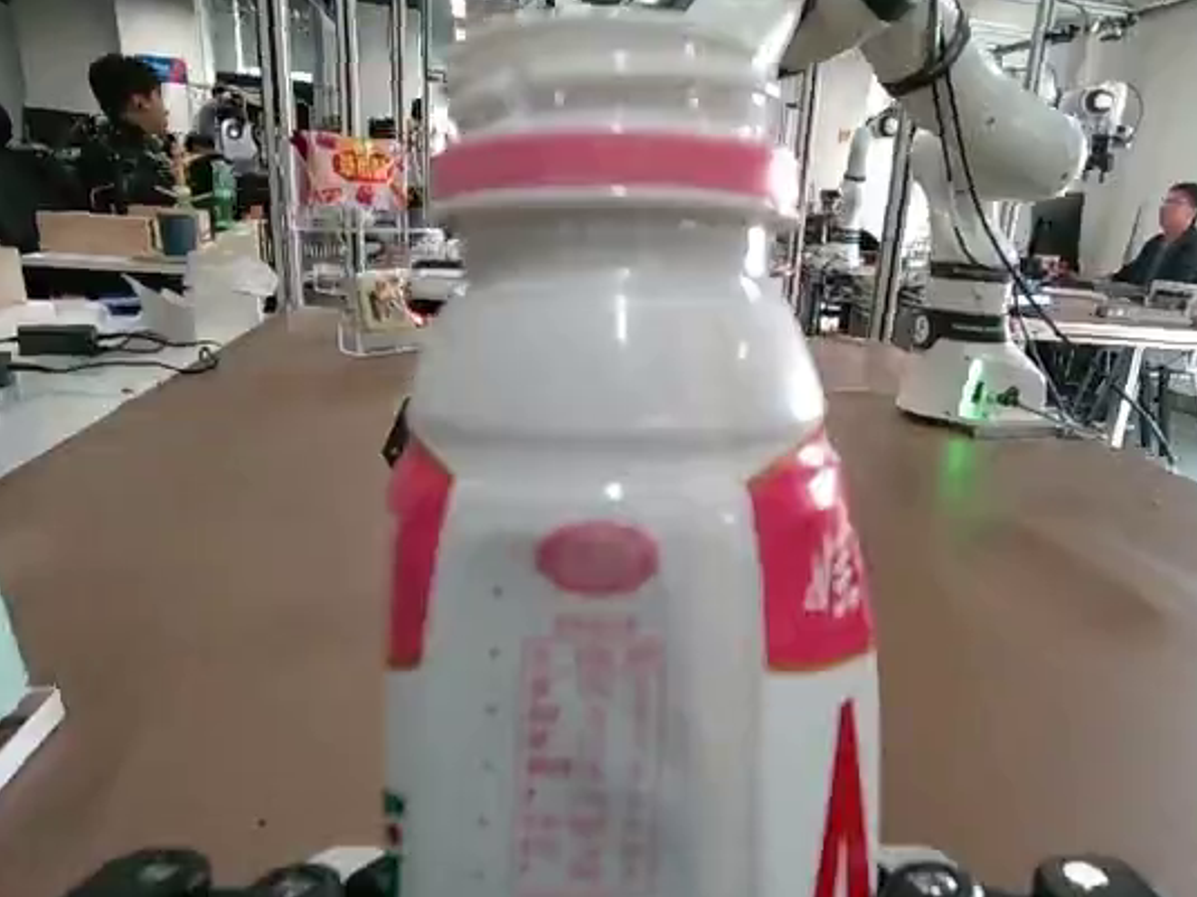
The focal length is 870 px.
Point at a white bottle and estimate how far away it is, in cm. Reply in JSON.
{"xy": [632, 799], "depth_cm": 8.5}
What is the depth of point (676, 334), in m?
0.087
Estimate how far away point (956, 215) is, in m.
1.101
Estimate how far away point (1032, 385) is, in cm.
116.3
